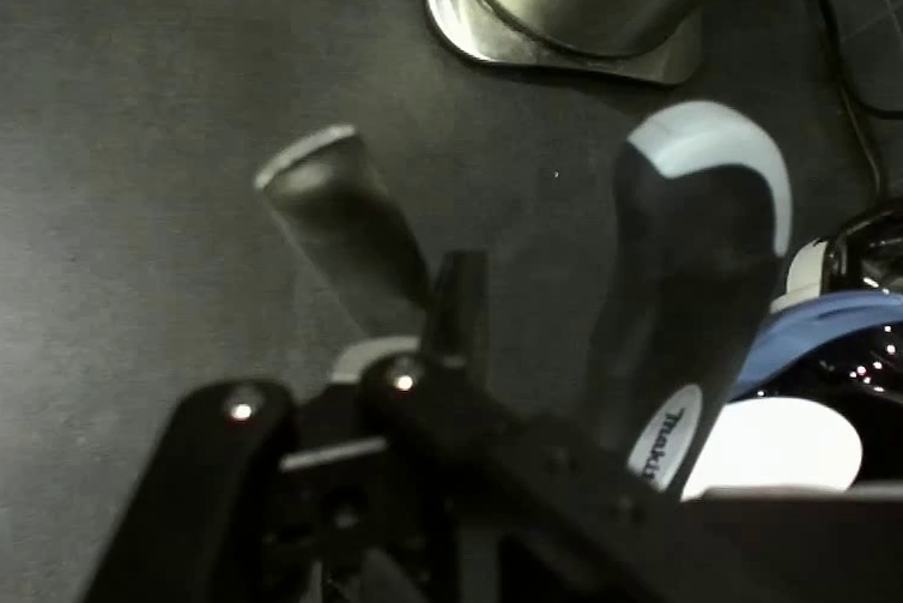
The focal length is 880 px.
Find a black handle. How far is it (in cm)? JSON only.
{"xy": [704, 194], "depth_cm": 16.2}
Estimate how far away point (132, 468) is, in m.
0.30
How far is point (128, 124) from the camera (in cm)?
34.0
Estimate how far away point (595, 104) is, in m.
0.46
